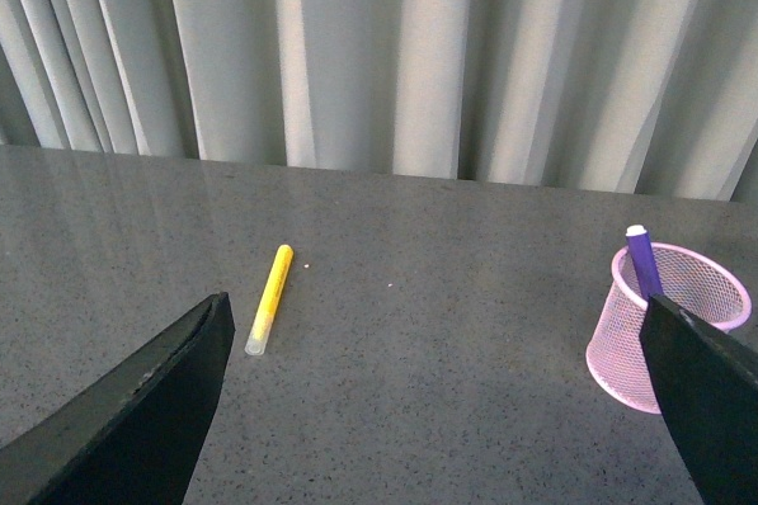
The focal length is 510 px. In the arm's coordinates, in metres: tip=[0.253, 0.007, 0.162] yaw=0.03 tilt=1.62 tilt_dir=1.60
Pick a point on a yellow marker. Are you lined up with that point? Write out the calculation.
Yellow marker: at (257, 340)
Where the gripper would land if lowered vertically: below the picture
Gap right in the picture ≈ -0.106 m
Gap up in the picture ≈ 0.235 m
Picture right, in the arm's axes = (cos(yaw), sin(yaw)) = (cos(0.03), sin(0.03)) = (1.000, 0.030)
Picture up, in the arm's axes = (-sin(yaw), cos(yaw)) = (-0.030, 1.000)
Move = gap right × picture right + gap up × picture up = -0.106 × (1.000, 0.030) + 0.235 × (-0.030, 1.000) = (-0.113, 0.232) m
Goal = tip + move = (0.253, 0.007) + (-0.113, 0.232) = (0.140, 0.239) m
Distance to move = √((-0.113)² + 0.232²) = 0.258 m
Lined up (within 0.02 m)? 0.258 ≥ 0.02, so no
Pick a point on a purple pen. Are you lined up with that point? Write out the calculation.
Purple pen: at (641, 251)
Where the gripper would land if lowered vertically: below the picture
Gap right in the picture ≈ 0.185 m
Gap up in the picture ≈ 0.234 m
Picture right, in the arm's axes = (cos(yaw), sin(yaw)) = (cos(0.03), sin(0.03)) = (1.000, 0.030)
Picture up, in the arm's axes = (-sin(yaw), cos(yaw)) = (-0.030, 1.000)
Move = gap right × picture right + gap up × picture up = 0.185 × (1.000, 0.030) + 0.234 × (-0.030, 1.000) = (0.178, 0.240) m
Goal = tip + move = (0.253, 0.007) + (0.178, 0.240) = (0.431, 0.247) m
Distance to move = √(0.178² + 0.240²) = 0.299 m
Lined up (within 0.02 m)? 0.299 ≥ 0.02, so no
